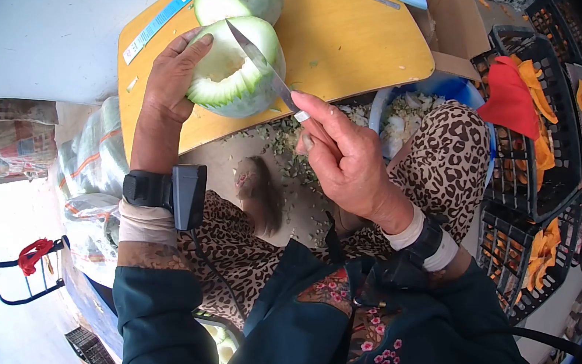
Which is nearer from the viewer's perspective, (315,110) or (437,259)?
(315,110)

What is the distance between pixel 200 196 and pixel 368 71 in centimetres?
28.3

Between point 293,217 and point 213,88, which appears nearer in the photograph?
point 213,88

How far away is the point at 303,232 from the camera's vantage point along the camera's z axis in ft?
2.116

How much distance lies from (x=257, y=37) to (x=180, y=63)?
0.086 meters

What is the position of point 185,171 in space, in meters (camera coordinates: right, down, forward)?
(-0.105, -0.010, 0.208)

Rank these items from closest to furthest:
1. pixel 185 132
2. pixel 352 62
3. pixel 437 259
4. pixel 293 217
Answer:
pixel 437 259 → pixel 352 62 → pixel 185 132 → pixel 293 217

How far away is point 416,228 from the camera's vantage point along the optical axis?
214 mm

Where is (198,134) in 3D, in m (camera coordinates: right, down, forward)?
(-0.151, -0.079, 0.345)

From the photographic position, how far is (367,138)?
0.179 metres

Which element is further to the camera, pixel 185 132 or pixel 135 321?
pixel 185 132

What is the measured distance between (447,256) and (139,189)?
35.7 centimetres

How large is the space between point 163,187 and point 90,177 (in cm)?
58.7

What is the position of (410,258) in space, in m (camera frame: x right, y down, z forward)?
(0.139, 0.087, 0.225)

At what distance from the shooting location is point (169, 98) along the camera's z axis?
7.83 inches

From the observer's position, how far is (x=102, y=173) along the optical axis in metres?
0.491

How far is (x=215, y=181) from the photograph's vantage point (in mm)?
683

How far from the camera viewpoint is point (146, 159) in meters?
0.199

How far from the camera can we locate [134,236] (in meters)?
0.187

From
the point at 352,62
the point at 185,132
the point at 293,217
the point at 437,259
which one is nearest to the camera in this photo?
the point at 437,259

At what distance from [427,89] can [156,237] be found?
2.223 ft

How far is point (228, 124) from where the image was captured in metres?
0.337

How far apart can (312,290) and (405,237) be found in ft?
0.383
